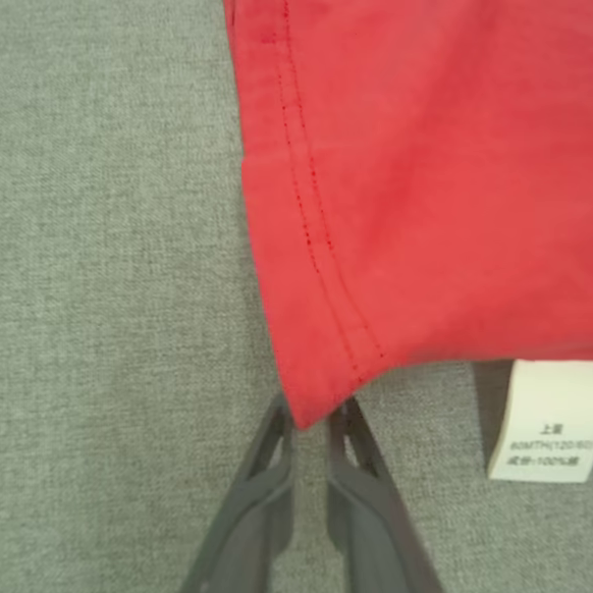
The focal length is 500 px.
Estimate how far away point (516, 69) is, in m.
0.149
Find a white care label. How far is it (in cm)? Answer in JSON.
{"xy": [548, 421], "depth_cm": 11.0}
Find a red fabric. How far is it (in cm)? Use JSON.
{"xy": [573, 182], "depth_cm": 13.3}
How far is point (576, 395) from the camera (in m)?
0.110
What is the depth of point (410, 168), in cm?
13.0
